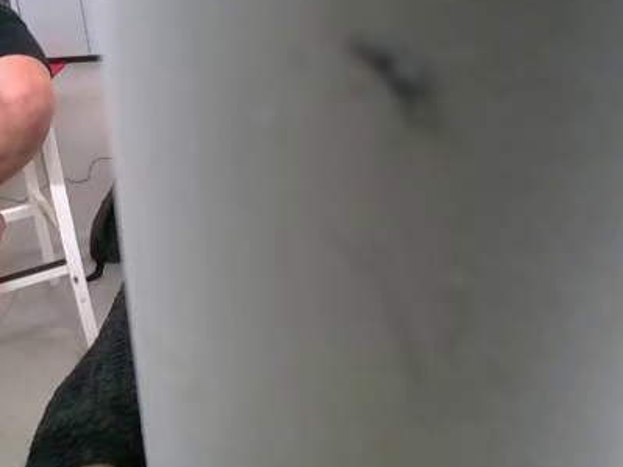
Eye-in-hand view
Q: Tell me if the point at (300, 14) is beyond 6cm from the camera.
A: no
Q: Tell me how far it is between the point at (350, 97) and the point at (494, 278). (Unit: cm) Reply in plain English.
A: The point at (494, 278) lies at a distance from the point at (350, 97) of about 1.7cm.
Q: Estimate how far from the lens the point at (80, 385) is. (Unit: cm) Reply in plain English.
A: Seen from the camera, the point at (80, 385) lies at a depth of 6.8cm.
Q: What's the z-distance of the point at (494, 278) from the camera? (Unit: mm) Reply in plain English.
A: The point at (494, 278) sits 48mm from the camera.
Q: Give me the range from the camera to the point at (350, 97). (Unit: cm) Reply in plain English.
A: Measured from the camera, the point at (350, 97) is 4.2cm away.
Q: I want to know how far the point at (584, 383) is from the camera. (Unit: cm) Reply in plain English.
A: The distance from the camera to the point at (584, 383) is 5.4cm.
